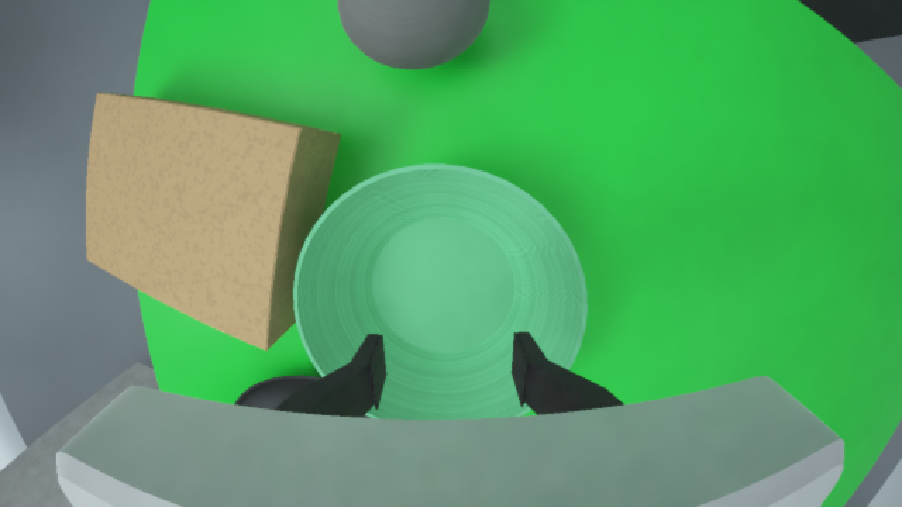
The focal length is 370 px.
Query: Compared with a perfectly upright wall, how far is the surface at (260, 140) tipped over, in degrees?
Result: 90°
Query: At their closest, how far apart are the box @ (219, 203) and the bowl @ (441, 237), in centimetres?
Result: 0.7 cm
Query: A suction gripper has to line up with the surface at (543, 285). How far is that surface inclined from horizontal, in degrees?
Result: 56°
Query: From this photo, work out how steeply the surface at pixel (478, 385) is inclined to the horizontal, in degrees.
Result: 56°
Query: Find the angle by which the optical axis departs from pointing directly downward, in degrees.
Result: 15°
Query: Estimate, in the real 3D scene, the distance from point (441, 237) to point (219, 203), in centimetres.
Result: 11.3 cm
